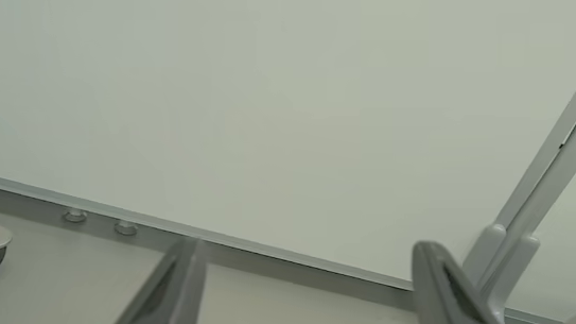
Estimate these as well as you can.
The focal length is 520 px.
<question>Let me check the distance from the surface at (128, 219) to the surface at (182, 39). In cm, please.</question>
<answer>30.2cm.</answer>
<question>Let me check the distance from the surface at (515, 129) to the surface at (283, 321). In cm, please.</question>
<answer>47.0cm.</answer>
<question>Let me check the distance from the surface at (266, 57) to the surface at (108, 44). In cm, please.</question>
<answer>21.0cm.</answer>
